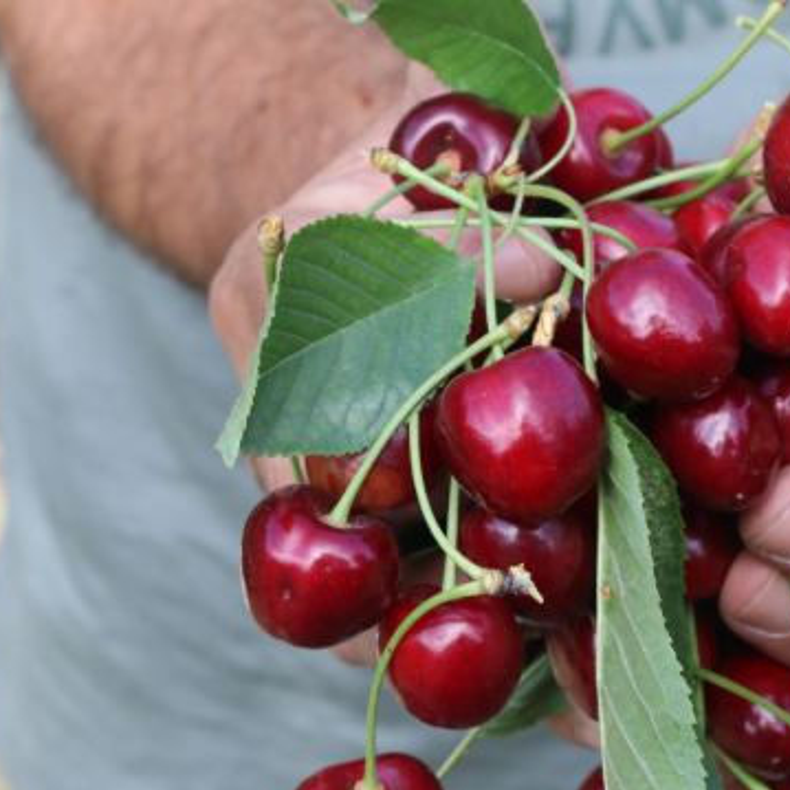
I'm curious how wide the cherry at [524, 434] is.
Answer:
2.6cm
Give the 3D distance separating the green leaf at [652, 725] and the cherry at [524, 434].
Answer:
5.0cm
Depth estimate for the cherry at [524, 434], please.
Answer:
35.2cm
